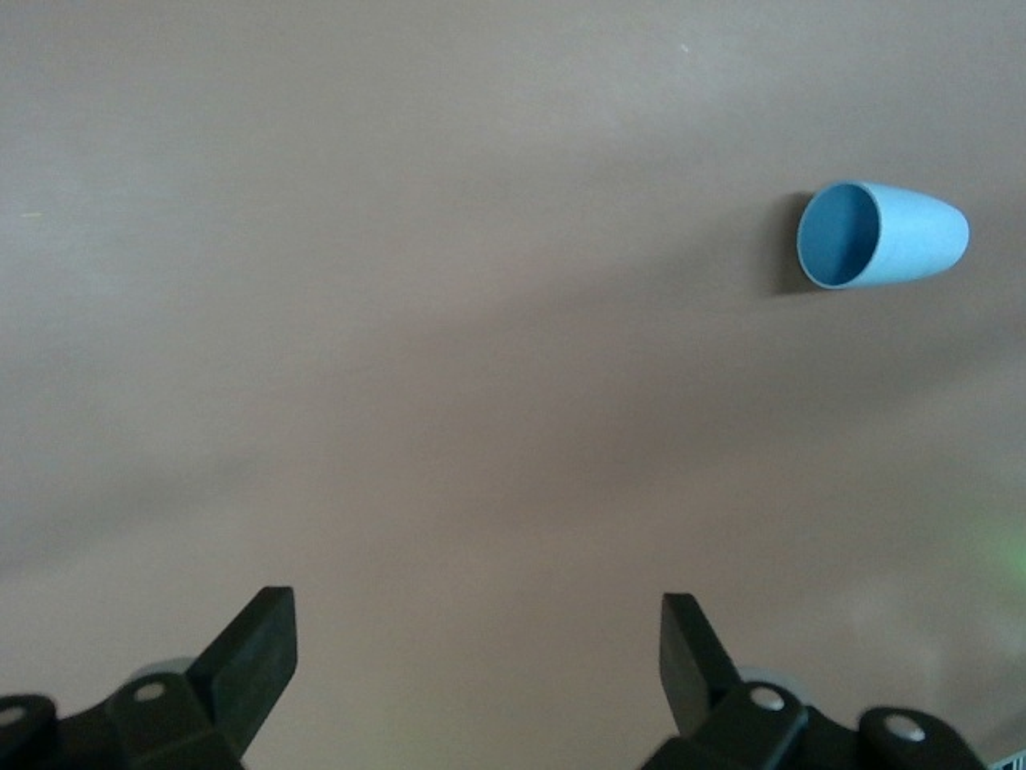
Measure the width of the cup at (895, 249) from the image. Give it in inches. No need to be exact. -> 3 in
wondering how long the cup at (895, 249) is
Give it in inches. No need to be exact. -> 5 in
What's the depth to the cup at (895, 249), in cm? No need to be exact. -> 43 cm
